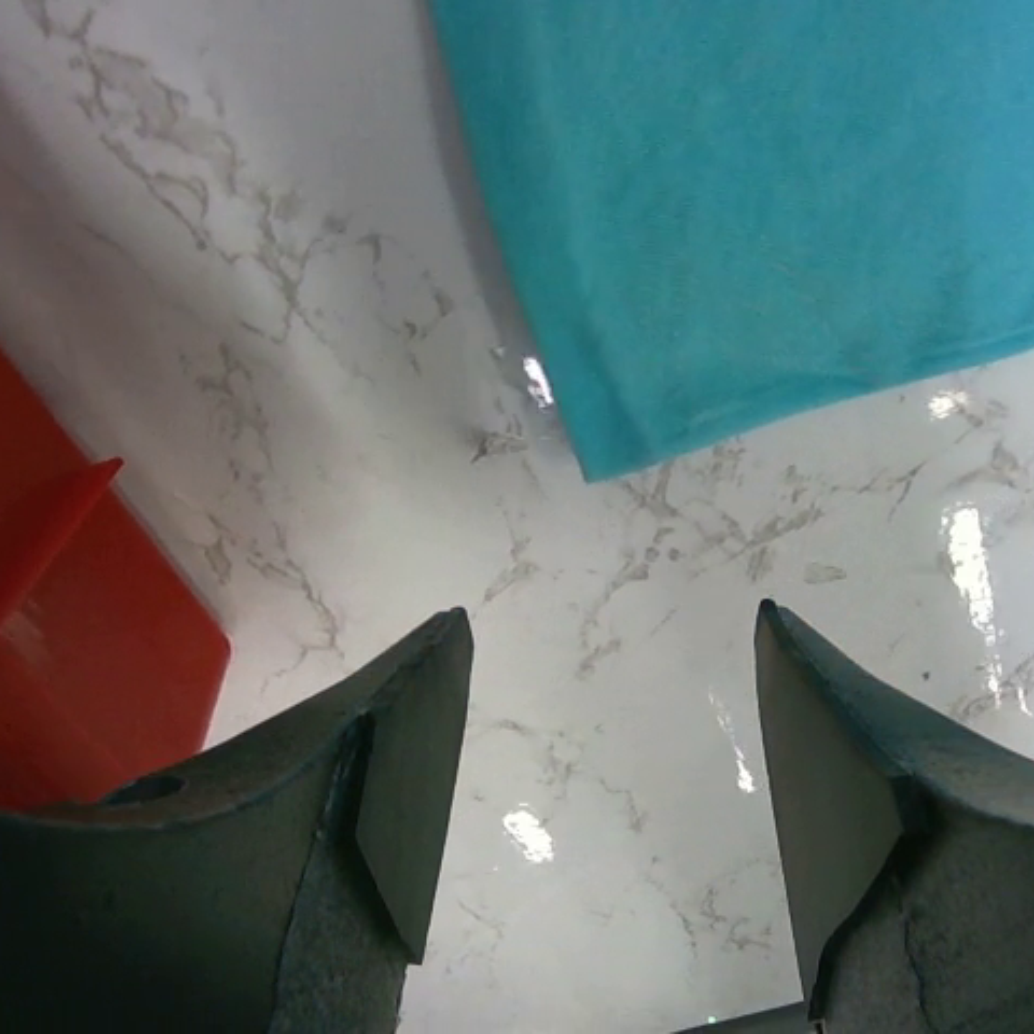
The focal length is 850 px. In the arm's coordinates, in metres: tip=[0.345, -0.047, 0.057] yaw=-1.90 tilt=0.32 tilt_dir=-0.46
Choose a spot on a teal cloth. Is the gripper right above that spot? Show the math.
Teal cloth: at (770, 210)
Going straight down, the gripper lands at: (600, 489)
Gap right in the picture ≈ 0.032 m
Gap up in the picture ≈ 0.061 m
Picture right, in the arm's axes = (cos(yaw), sin(yaw)) = (cos(-1.90), sin(-1.90)) = (-0.323, -0.946)
Picture up, in the arm's axes = (-sin(yaw), cos(yaw)) = (0.946, -0.323)
Move = gap right × picture right + gap up × picture up = 0.032 × (-0.323, -0.946) + 0.061 × (0.946, -0.323) = (0.047, -0.050) m
Target = tip + move = (0.345, -0.047) + (0.047, -0.050) = (0.392, -0.097) m
Length of the move = √(0.047² + (-0.050)²) = 0.069 m
Lined up (within 0.02 m)? 0.069 ≥ 0.02, so no
